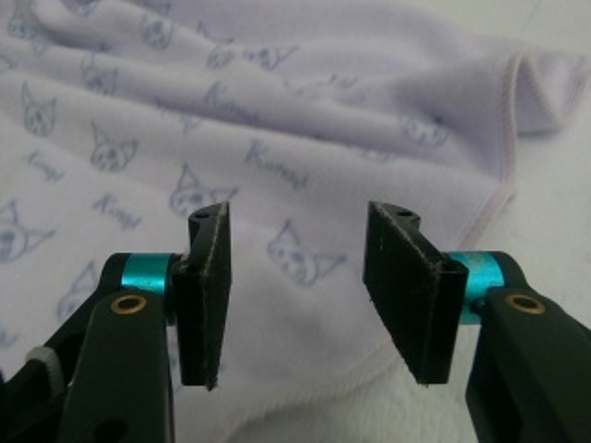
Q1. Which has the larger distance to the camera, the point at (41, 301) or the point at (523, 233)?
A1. The point at (523, 233).

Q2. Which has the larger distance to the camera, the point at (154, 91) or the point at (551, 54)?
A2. The point at (551, 54).

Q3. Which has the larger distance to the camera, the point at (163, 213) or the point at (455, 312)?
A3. The point at (163, 213).

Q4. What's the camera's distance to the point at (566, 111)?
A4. 8.0 inches.

